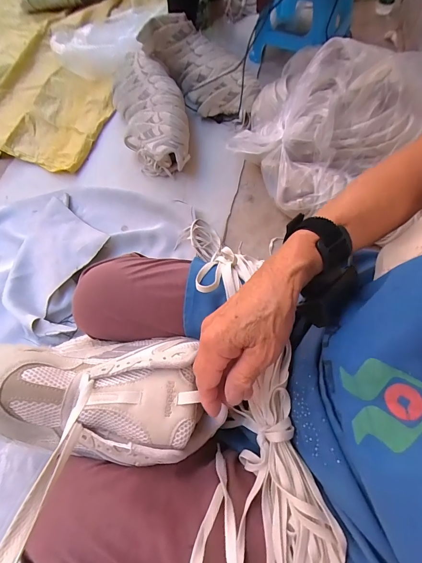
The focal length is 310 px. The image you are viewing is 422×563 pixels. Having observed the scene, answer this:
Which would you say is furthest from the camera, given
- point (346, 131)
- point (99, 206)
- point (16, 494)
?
point (99, 206)

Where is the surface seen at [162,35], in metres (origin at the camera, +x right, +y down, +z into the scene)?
(-0.162, -0.822, 1.027)

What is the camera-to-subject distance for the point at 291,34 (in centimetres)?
119.4

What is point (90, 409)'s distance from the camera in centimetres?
26.9

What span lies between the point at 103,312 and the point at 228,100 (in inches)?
38.05

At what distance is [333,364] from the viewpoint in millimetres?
271

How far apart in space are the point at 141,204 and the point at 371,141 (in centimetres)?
63.0

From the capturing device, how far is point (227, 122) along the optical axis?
3.596 ft

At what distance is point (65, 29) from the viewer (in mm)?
1340

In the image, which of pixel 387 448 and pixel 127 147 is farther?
pixel 127 147

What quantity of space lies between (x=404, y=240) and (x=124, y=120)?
108.2cm

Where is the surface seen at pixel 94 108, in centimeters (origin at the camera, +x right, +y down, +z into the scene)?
(-43.3, -64.6, 114.7)

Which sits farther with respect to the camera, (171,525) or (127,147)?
(127,147)

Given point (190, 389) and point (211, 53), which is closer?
point (190, 389)

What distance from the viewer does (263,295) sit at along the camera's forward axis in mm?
242

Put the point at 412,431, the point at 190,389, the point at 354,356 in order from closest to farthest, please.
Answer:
the point at 412,431, the point at 354,356, the point at 190,389

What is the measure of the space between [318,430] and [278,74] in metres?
1.44

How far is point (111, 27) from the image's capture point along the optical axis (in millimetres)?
1284

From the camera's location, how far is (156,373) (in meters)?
0.29

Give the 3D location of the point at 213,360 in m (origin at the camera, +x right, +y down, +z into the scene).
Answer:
(0.002, 0.063, 0.247)

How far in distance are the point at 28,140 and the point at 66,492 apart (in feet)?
3.82

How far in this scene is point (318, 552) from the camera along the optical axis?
0.854ft

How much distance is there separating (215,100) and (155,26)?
29.8 cm
